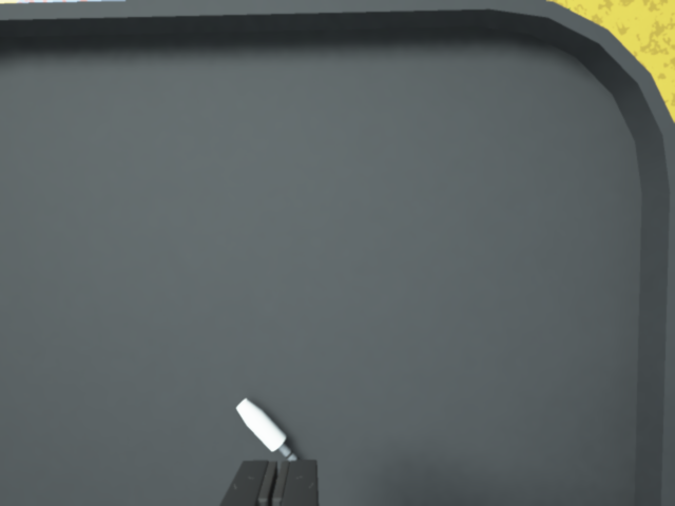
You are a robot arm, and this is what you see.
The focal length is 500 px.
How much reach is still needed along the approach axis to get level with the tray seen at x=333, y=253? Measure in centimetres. around 6.9 cm
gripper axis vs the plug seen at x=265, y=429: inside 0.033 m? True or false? true
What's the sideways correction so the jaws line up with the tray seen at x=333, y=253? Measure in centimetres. right by 1.3 cm
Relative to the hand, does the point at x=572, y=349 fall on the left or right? right
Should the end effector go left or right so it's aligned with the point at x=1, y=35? left
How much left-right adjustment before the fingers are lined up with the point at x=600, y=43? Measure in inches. right by 4.0 in
